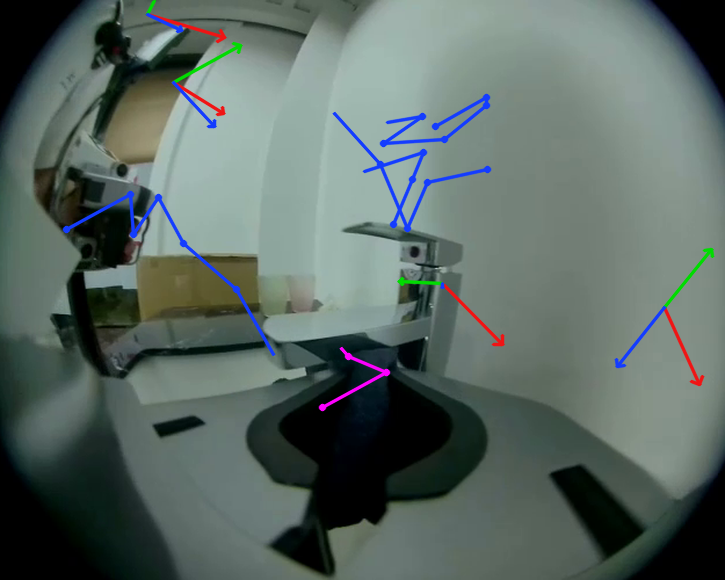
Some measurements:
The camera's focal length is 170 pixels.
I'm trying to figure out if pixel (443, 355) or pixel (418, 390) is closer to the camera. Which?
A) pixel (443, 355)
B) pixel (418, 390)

B)

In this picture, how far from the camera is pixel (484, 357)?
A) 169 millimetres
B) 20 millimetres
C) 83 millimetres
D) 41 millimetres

A)

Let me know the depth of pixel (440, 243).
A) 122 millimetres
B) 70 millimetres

A)

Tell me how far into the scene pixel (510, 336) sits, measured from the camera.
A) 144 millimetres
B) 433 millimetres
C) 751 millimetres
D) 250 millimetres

A)

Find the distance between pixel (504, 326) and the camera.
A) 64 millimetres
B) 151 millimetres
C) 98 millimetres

B)

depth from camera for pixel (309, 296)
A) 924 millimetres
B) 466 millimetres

B)

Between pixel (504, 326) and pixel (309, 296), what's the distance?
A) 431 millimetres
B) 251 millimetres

A)

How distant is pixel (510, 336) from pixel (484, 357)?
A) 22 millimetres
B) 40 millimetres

B)

